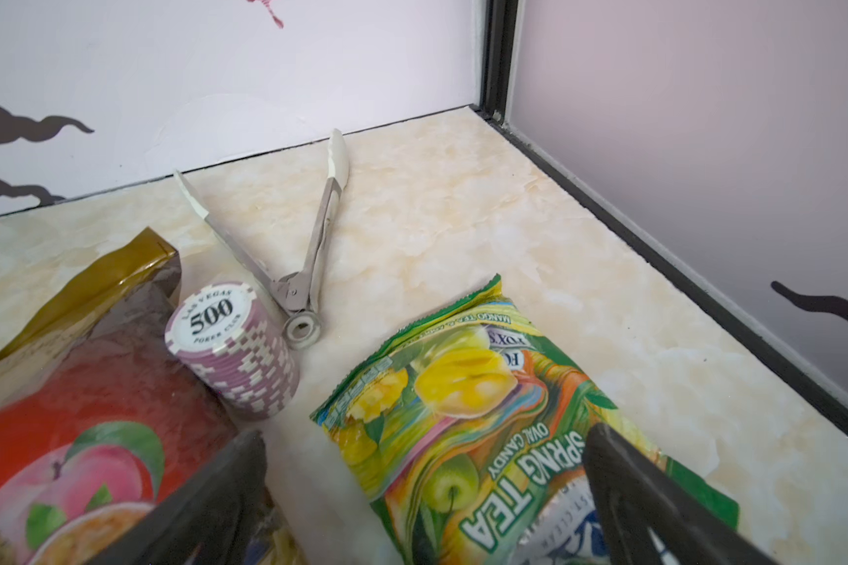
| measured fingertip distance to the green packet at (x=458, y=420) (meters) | 0.048 |
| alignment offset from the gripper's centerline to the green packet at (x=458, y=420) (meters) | right: 0.016, down: 0.032 |
